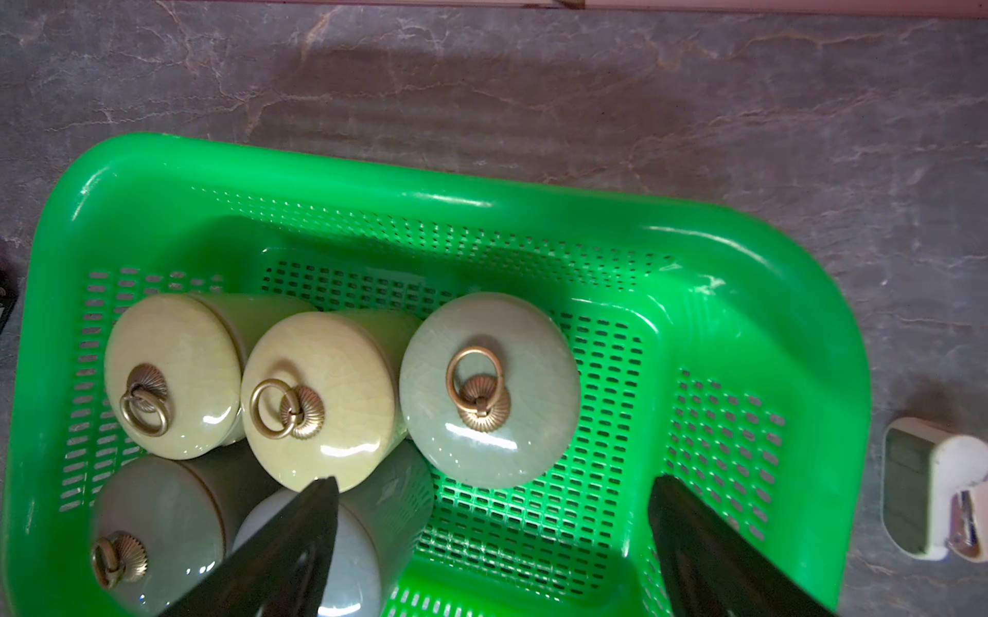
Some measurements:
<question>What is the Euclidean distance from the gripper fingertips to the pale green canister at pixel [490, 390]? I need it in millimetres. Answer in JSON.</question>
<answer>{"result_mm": 51}</answer>
